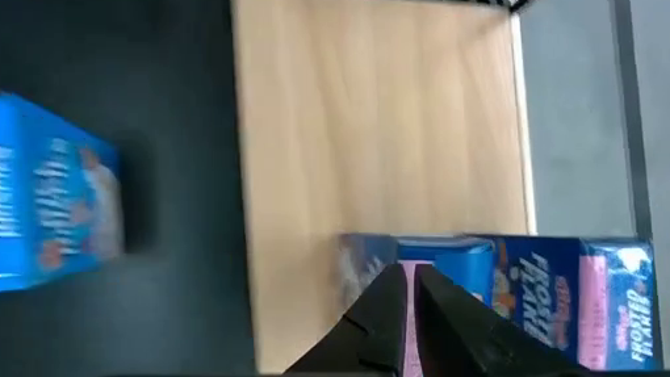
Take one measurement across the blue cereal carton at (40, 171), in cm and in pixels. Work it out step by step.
Physical size ≈ 7.4 cm
Opposite edges: (40, 108), (40, 283)
Size in pixels = 283 − 108 = 175 px
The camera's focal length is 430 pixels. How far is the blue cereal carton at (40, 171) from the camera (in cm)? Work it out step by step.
Depth = focal length × physical size / size in pixels = 430 × 7.4 / 175 = 18.2 cm
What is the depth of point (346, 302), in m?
0.277
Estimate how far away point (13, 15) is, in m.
0.264
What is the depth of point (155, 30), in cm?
28.8
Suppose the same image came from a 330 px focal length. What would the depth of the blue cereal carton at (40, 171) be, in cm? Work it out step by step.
Depth = focal length × physical size / size in pixels = 330 × 7.4 / 175 = 14.0 cm
